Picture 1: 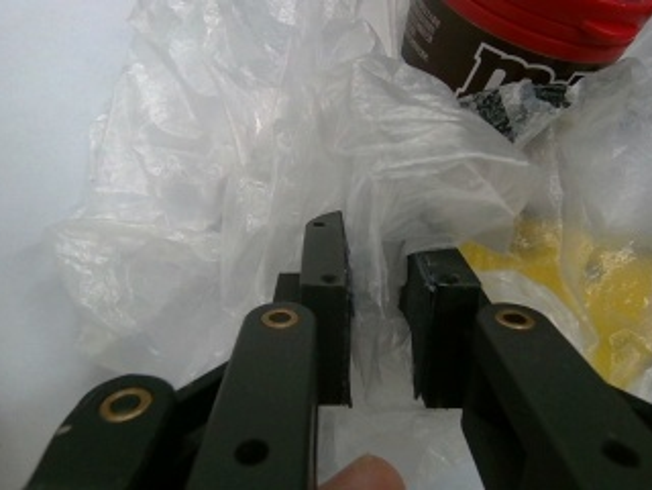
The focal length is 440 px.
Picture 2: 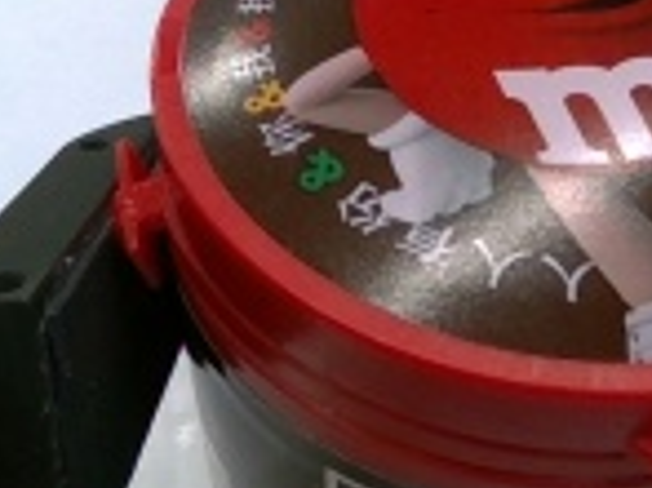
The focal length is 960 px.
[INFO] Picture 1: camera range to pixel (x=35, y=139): 15 cm.
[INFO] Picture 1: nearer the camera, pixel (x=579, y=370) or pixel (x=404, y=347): Pixel (x=579, y=370).
